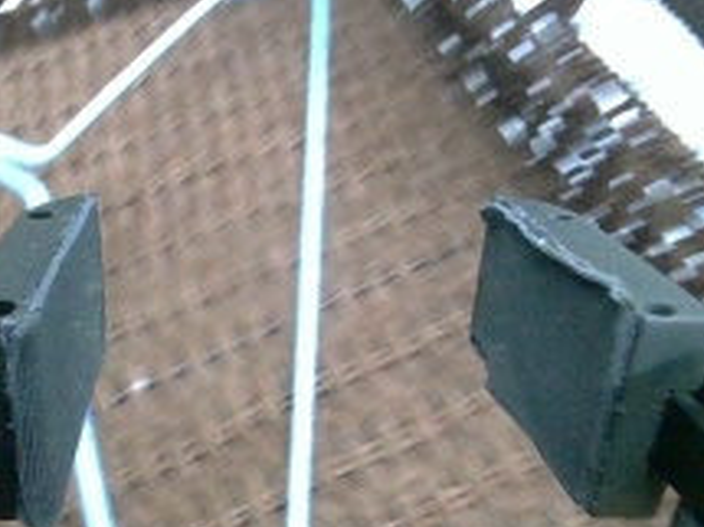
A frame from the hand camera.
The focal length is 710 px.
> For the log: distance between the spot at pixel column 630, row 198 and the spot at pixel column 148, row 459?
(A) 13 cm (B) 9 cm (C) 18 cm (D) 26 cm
(C)
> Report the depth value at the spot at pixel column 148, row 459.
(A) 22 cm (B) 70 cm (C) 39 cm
(A)
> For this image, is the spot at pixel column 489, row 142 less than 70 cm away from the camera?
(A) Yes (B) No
(A)
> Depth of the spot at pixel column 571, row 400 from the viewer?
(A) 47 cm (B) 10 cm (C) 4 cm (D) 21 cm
(B)
